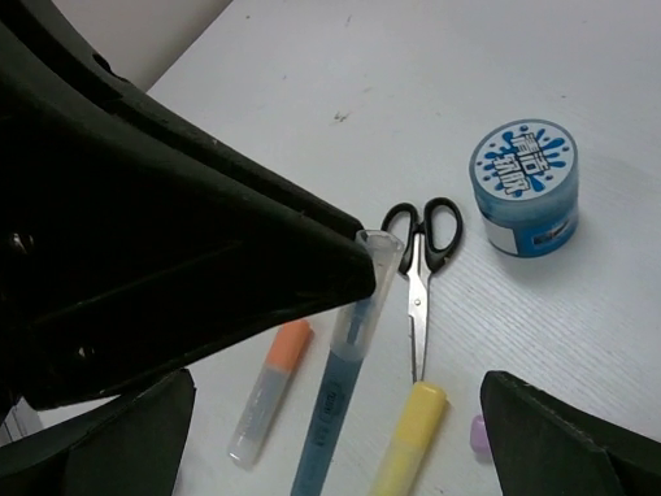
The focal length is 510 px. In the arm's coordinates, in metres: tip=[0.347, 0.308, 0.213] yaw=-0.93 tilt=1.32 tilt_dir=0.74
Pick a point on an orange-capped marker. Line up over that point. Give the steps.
Orange-capped marker: at (291, 340)
Spot straight below the gripper: (350, 392)
Error right in the picture: about -0.116 m
Error up in the picture: about 0.103 m
Picture right, in the arm's axes = (cos(yaw), sin(yaw)) = (cos(-0.93), sin(-0.93)) = (0.598, -0.802)
Picture up, in the arm's axes = (-sin(yaw), cos(yaw)) = (0.802, 0.598)
Move = error right * picture right + error up * picture up = -0.116 * (0.598, -0.802) + 0.103 * (0.802, 0.598) = (0.013, 0.155) m
New position = tip + move = (0.347, 0.308) + (0.013, 0.155) = (0.360, 0.463) m
Distance to move = sqrt(0.013^2 + 0.155^2) = 0.156 m
Already lined up (within 0.02 m)? 0.156 >= 0.02, so no
